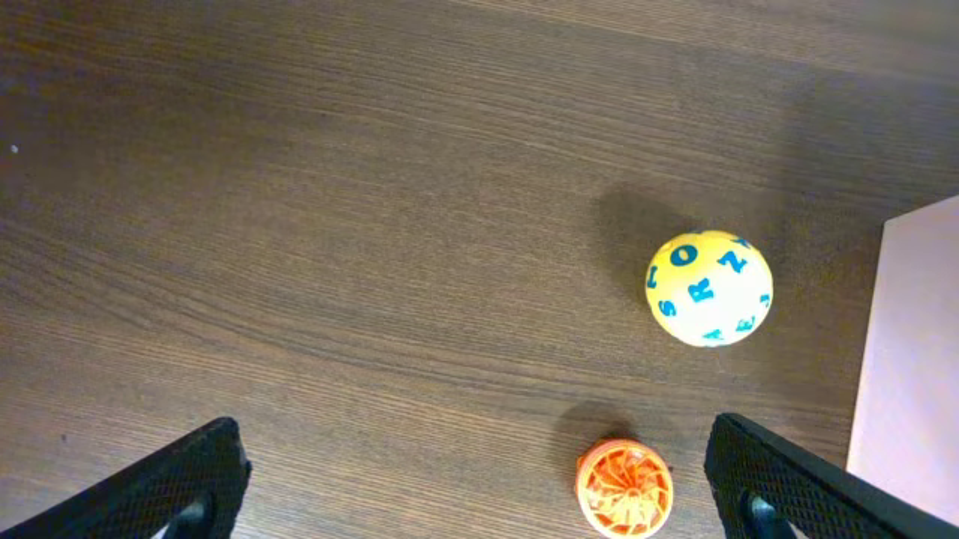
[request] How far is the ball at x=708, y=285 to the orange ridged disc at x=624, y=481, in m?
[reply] About 0.115 m.
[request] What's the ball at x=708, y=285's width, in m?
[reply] About 0.063 m.
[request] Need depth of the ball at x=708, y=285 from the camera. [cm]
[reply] I'd say 24.9 cm.
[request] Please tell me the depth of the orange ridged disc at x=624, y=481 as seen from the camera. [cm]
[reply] About 26.5 cm from the camera.
